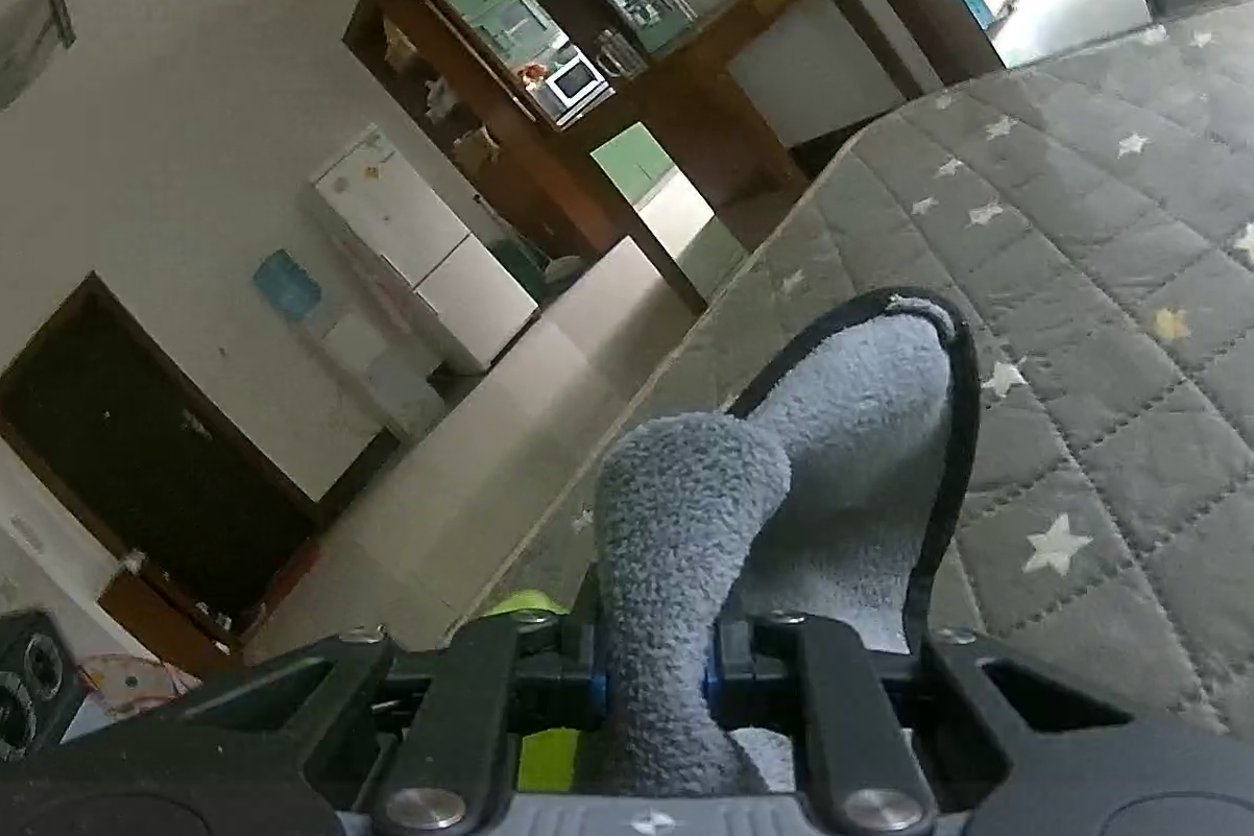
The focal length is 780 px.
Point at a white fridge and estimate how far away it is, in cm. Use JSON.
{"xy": [411, 253], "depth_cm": 403.7}
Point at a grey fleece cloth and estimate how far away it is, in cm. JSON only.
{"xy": [811, 526], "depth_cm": 13.7}
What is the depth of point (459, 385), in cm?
439.8
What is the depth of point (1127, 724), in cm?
6.3
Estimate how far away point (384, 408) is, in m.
4.241
